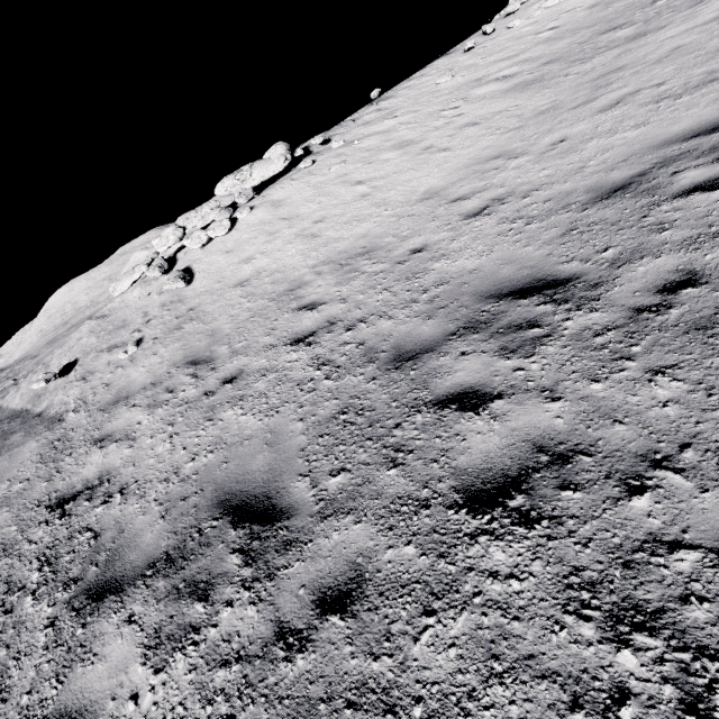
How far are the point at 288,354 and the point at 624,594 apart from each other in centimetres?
487

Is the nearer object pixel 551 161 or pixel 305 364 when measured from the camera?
pixel 305 364

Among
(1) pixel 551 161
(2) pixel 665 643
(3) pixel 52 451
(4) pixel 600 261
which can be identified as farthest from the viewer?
(1) pixel 551 161

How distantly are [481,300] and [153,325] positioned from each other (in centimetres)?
827

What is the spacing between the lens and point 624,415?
107 inches

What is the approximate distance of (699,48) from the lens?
775 cm

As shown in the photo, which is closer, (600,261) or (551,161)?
(600,261)

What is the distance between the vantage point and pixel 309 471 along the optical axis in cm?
370

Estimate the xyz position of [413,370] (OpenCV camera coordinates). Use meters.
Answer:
(0.65, 0.13, 4.28)

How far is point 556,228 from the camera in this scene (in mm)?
5320

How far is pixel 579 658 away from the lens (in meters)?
1.81

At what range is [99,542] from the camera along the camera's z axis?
429cm

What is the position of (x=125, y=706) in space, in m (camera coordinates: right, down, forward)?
(-1.72, 2.54, 2.64)

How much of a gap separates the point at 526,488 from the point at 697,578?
938mm

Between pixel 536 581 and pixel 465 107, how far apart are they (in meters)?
13.9

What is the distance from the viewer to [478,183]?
26.2ft

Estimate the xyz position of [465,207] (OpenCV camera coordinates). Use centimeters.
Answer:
(216, -310, 733)

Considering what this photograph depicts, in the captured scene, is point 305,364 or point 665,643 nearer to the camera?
point 665,643

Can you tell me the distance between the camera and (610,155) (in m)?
6.31

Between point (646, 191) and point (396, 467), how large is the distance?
516cm

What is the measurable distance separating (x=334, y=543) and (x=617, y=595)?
189 cm

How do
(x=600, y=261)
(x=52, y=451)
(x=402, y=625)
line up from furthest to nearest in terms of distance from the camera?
1. (x=52, y=451)
2. (x=600, y=261)
3. (x=402, y=625)

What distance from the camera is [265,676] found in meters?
2.37
